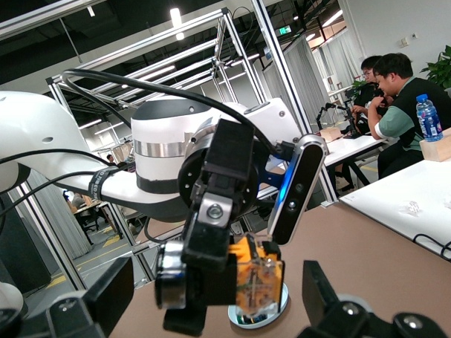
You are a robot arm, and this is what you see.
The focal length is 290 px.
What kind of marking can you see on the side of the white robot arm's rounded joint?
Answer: A silvery grey band
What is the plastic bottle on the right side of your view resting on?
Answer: The bottle is standing on a light brown block.
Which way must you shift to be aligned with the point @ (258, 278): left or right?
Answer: Right.
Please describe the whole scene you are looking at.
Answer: A white robot arm with a black gripper and a slim camera-like device reaches over a brown tabletop, with a metal frame behind it. On the right, people sit by white tables, and one in front wears dark clothing. The room has a dark ceiling with bright lights and some green leaves at the right edge.
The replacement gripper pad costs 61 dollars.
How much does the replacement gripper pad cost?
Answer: The replacement gripper pad costs 61 dollars.
